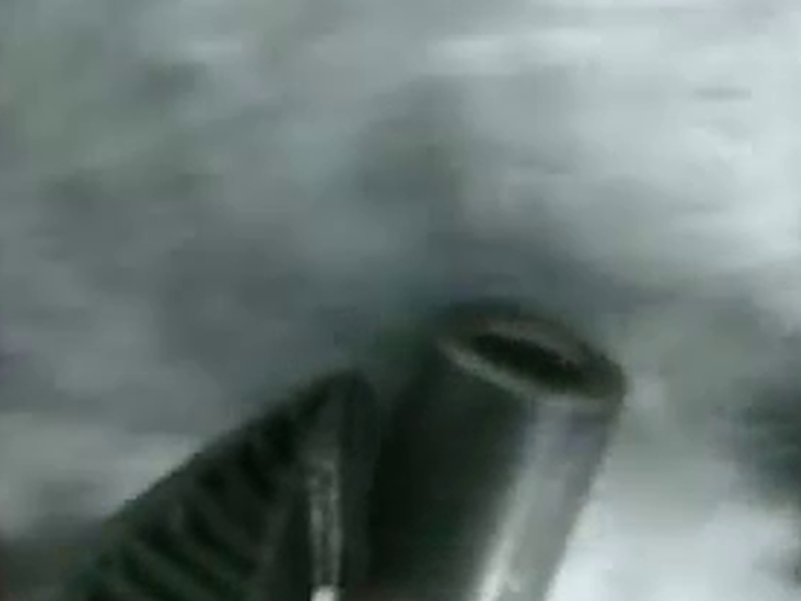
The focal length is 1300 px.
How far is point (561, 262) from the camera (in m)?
0.12
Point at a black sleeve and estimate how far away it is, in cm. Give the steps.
Pixel: (474, 521)
Edge pixels: (372, 489), (558, 563)
Size in pixels = sqrt((558 - 372)^2 + (563 - 489)^2) = 200 px
Physical size: about 1.7 cm
Depth = focal length * physical size / size in pixels = 1300 * 1.7 / 200 = 11.1 cm
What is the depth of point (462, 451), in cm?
11.1
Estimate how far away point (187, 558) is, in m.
0.10
